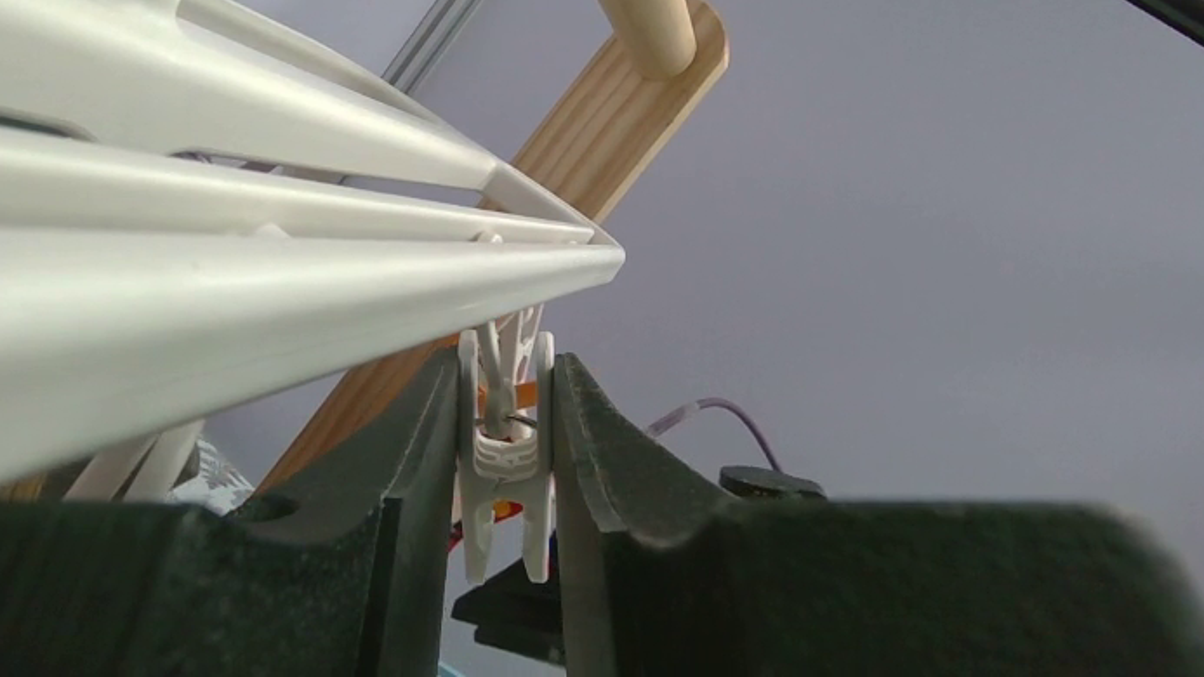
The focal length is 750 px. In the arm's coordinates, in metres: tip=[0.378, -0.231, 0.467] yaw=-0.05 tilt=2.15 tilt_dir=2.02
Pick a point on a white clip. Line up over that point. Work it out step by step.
White clip: pixel (501, 467)
Where the gripper would land: (507, 362)
Offset right in the picture ≈ 0.008 m
Offset up in the picture ≈ -0.019 m
Picture right, in the arm's axes = (cos(yaw), sin(yaw)) = (cos(-0.05), sin(-0.05)) = (0.999, -0.050)
Picture up, in the arm's axes = (-sin(yaw), cos(yaw)) = (0.050, 0.999)
Move = offset right × picture right + offset up × picture up = 0.008 × (0.999, -0.050) + (-0.019) × (0.050, 0.999) = (0.007, -0.019) m
New position = tip + move = (0.378, -0.231) + (0.007, -0.019) = (0.385, -0.250) m
Length of the move = √(0.007² + (-0.019)²) = 0.02025 m
Already lined up (within 0.02 m)? 0.02025 ≥ 0.02, so no
